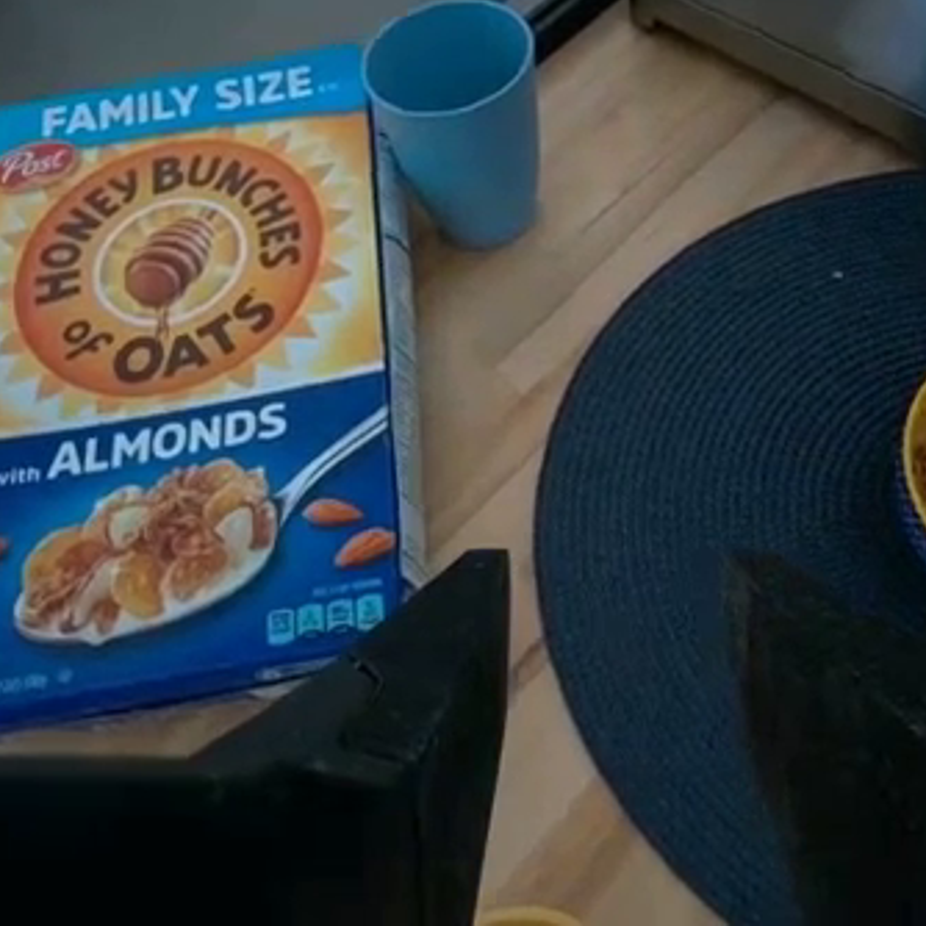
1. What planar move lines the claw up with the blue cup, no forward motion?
Left: 2.3 in, up: 3.2 in.
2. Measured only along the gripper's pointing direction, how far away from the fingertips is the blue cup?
14.7 in.
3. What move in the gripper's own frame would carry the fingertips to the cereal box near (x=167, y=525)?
Left: 6.4 in, down: 3.9 in, forward: 8.9 in.
